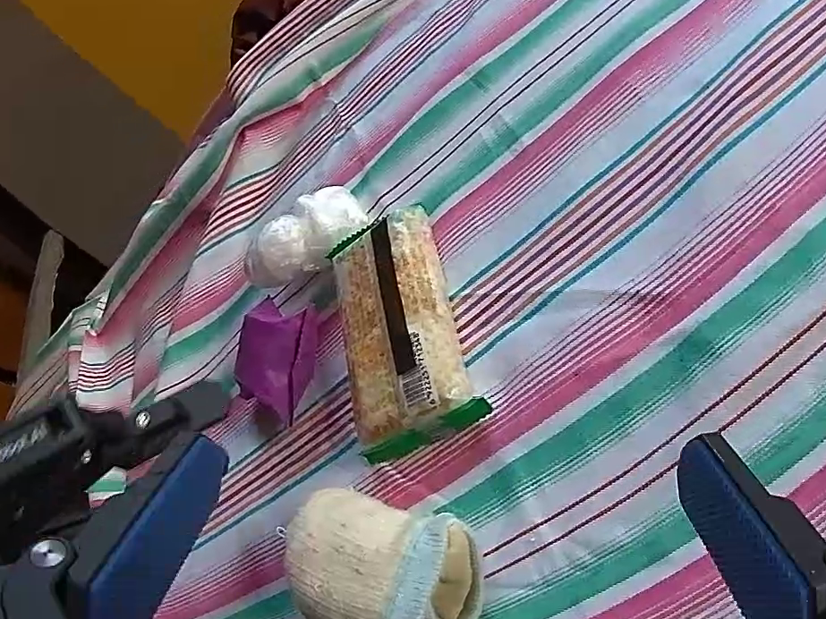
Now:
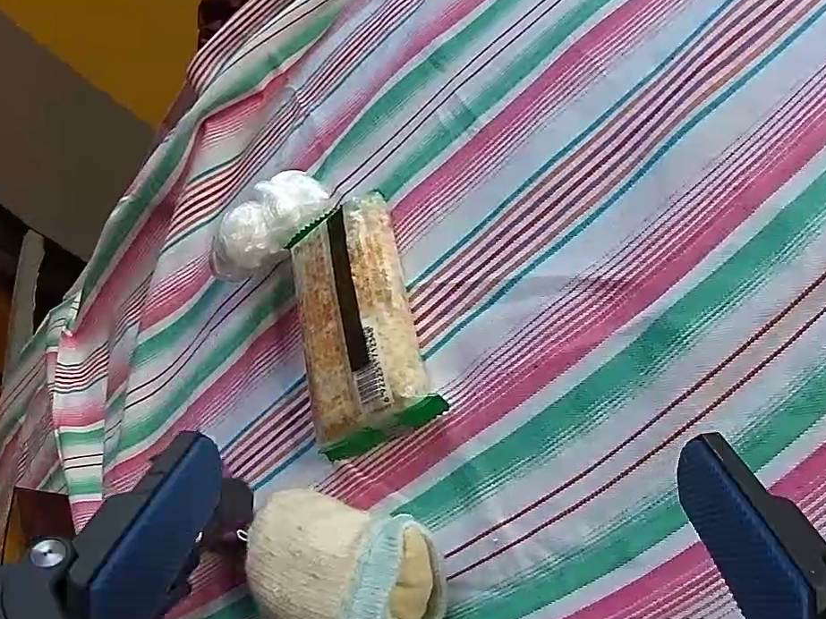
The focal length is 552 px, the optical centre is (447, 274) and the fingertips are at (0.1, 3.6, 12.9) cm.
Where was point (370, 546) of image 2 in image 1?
[415, 543]
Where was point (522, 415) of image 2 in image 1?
[561, 420]
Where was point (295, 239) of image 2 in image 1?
[337, 249]
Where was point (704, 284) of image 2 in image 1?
[736, 299]
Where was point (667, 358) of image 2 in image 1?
[701, 367]
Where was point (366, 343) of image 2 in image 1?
[412, 347]
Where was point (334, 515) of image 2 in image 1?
[376, 513]
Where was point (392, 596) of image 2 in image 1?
[435, 590]
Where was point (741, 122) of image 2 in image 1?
[772, 149]
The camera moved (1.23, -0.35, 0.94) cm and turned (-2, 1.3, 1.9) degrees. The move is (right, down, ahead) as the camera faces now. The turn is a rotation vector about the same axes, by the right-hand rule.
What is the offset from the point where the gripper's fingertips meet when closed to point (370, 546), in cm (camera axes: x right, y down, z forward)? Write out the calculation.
Match in image 1: (415, 543)
Lens distortion: too large to triangulate
Depth by eye ≈ 15.1 cm
Right of the camera ≈ -2.3 cm
Down from the camera ≈ 8.2 cm
Offset = (right, down, depth) − fingertips = (-2.3, 8.2, 15.1) − (0.1, 3.6, 12.9) = (-2.4, 4.6, 2.2) cm
Between the fingers? no
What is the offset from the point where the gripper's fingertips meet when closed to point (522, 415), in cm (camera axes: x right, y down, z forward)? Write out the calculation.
Match in image 1: (561, 420)
Lens distortion: too large to triangulate
Depth by eye ≈ 17.7 cm
Right of the camera ≈ 2.5 cm
Down from the camera ≈ 4.7 cm
Offset = (right, down, depth) − fingertips = (2.5, 4.7, 17.7) − (0.1, 3.6, 12.9) = (2.4, 1.1, 4.8) cm
Between the fingers? no
